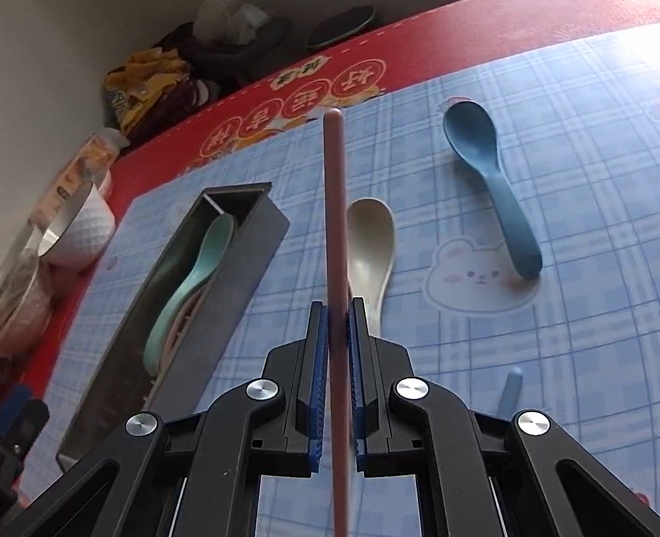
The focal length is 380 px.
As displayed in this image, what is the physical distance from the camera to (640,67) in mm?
204

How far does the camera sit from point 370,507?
160 millimetres

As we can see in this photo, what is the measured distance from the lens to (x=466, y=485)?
2.14 inches

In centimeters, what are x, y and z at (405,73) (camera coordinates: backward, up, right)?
(-36.4, 20.3, 8.0)

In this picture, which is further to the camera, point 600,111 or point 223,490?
point 600,111

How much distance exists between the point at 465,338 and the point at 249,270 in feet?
0.532

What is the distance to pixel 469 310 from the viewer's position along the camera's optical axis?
0.639 feet

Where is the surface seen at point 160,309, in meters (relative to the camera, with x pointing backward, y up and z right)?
(-0.312, -0.038, -0.146)

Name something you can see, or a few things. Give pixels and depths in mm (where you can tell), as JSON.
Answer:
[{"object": "blue chopstick", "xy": [509, 385], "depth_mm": 159}, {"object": "beige spoon", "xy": [372, 258], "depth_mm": 235}, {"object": "pink chopstick", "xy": [334, 208]}, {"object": "steel utensil tray", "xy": [242, 258], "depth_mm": 274}, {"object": "blue spoon", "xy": [492, 182], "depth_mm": 207}]

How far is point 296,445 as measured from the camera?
2.80 inches

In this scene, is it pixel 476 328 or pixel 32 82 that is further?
pixel 32 82

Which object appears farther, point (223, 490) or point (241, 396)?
point (241, 396)

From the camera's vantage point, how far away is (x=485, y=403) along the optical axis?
0.163 metres

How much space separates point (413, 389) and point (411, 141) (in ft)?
0.840

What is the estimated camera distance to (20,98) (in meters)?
0.680

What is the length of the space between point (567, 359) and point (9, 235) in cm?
100.3

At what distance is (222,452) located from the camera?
0.065 metres

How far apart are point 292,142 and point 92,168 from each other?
629 mm
